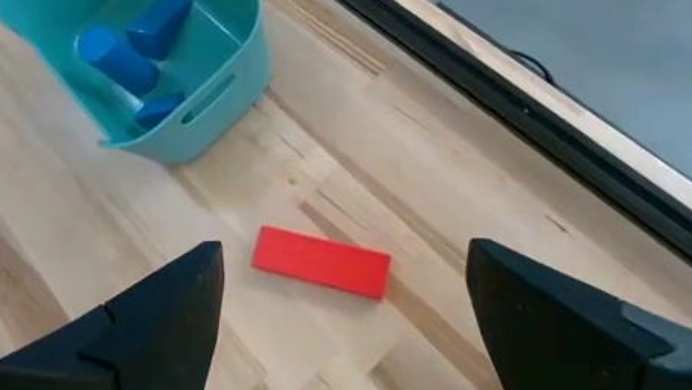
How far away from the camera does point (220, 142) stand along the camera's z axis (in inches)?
14.99

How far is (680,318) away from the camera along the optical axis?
308 mm

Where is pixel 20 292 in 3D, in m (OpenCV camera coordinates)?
(-0.253, 0.076, 0.368)

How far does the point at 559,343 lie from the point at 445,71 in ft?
1.016

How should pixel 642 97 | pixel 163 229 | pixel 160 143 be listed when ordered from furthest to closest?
pixel 642 97 > pixel 163 229 > pixel 160 143

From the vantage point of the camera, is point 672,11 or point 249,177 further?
point 672,11

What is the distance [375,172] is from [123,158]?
204mm

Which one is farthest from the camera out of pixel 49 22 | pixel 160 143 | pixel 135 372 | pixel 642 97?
pixel 642 97

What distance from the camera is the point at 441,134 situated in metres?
0.358

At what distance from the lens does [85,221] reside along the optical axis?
37.8 centimetres

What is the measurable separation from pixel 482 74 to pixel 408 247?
0.432 feet

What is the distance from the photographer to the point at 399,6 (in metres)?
0.375

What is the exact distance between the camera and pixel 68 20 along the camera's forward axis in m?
0.409

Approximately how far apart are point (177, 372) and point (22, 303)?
1.213 feet

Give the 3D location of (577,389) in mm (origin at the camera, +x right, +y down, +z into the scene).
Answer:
(33, 28, 75)

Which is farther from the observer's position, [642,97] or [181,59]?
[642,97]

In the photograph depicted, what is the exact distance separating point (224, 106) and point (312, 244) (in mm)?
115

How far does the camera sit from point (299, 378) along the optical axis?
32.6cm

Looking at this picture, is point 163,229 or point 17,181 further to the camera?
point 17,181

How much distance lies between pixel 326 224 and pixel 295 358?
91 mm

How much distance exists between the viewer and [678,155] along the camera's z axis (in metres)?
1.186

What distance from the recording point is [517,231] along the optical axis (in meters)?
0.334

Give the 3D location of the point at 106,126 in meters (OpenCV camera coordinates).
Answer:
(-0.173, -0.049, 0.342)
